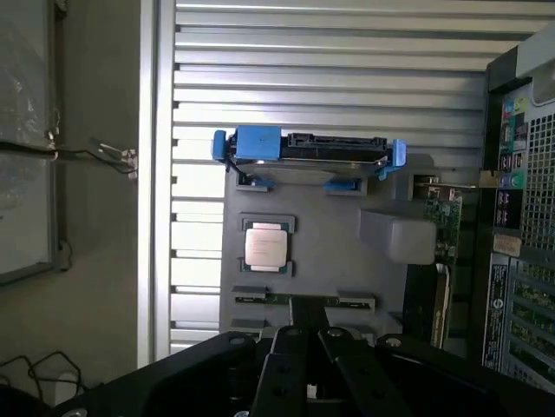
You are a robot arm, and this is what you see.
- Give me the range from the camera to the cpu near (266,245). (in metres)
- 0.347 m
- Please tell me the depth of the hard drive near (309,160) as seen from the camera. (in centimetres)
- 21.2 cm
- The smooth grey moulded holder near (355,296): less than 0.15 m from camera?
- No
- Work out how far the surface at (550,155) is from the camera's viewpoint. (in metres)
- 0.273 m
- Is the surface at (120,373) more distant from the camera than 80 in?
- No
